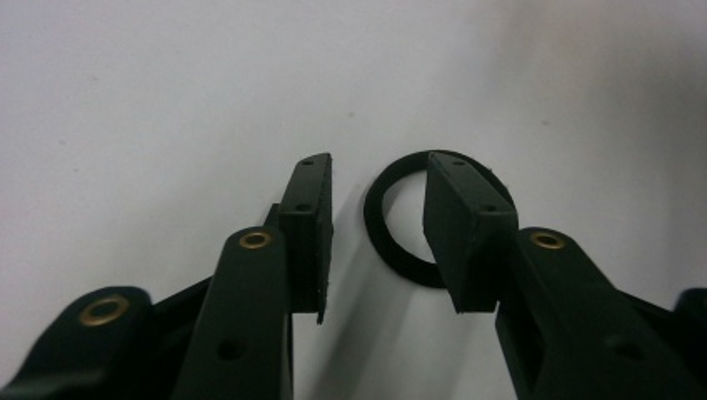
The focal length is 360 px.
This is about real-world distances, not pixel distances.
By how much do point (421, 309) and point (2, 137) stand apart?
150mm

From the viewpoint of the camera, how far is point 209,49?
14.7cm

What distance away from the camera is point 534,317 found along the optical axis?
62 mm

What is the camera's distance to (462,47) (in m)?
0.160

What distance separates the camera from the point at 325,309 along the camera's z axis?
106 millimetres

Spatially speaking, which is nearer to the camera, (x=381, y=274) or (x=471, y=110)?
(x=381, y=274)

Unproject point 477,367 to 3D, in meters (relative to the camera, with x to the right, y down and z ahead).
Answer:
(0.035, 0.048, 0.103)

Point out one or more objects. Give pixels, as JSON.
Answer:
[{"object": "black rubber ring", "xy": [379, 227]}]

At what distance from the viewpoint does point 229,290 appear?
6.1 centimetres

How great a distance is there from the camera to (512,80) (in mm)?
153

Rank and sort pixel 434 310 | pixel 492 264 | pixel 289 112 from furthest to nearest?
pixel 289 112 > pixel 434 310 > pixel 492 264

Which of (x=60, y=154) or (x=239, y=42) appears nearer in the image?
(x=60, y=154)

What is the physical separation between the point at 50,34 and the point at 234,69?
75 millimetres

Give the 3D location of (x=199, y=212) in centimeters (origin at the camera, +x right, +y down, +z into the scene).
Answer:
(-5.0, 0.4, 11.6)

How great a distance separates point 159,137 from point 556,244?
12.6 cm

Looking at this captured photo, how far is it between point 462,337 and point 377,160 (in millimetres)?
64

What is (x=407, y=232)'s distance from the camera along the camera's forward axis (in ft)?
0.392

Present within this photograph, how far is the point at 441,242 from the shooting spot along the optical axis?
0.093 meters
